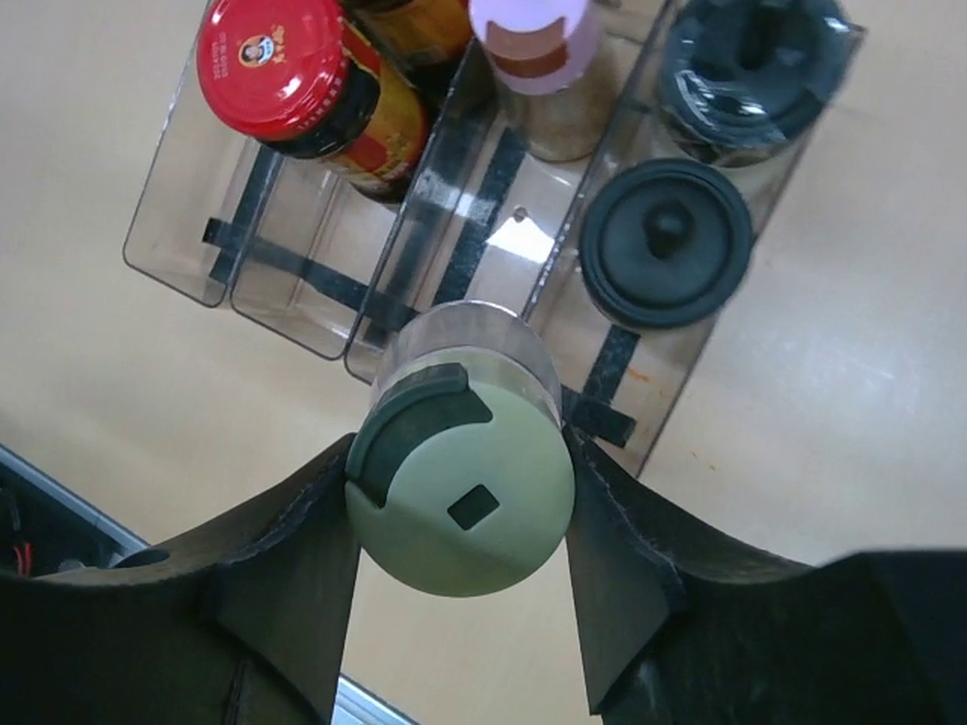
Prompt: If the column index for the dark round lid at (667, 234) were accidentally copied from the red-lidded jar at (290, 74), would it be too large or too small, with columns numbered left to right?
Response: too small

Prompt: Loading items starting from the right side of the image, is the red-lidded jar at (290, 74) loaded after or before the pink-capped jar at (546, 46)?
Response: after

Prompt: Seen through the back of a slide of this image, which side holds the dark round lid, left or right?
Response: left

